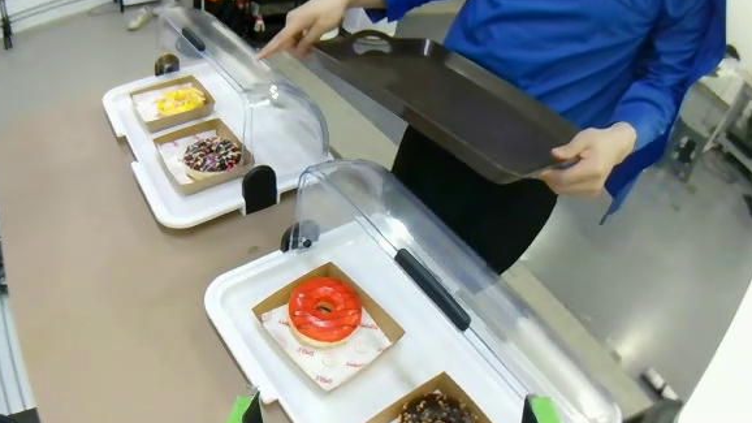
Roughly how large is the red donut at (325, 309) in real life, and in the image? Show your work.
True span ≈ 8.7 cm
Edge pixels: (289, 311), (361, 311)
Span in pixels = 361 - 289 = 72 px
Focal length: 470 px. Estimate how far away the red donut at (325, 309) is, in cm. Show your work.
Depth = focal length × true span / span in pixels = 470 × 8.7 / 72 = 56.8 cm
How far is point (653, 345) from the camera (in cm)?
192.5
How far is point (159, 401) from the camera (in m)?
0.485
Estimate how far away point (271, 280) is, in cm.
60.0
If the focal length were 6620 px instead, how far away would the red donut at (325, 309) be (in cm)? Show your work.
Depth = focal length × true span / span in pixels = 6620 × 8.7 / 72 = 799.9 cm
